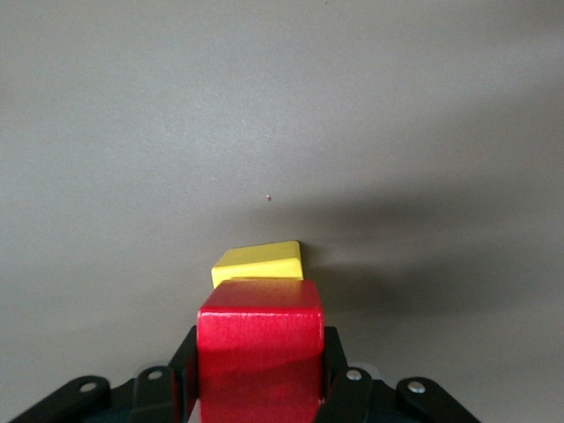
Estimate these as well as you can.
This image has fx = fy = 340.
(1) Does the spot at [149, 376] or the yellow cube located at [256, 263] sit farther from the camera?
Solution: The yellow cube located at [256, 263]
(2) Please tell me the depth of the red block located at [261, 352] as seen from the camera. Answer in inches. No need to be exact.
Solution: ~5 in
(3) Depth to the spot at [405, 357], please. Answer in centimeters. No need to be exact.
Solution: ~24 cm
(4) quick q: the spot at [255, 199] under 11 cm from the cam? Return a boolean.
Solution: False
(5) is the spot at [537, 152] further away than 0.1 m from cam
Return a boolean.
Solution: True
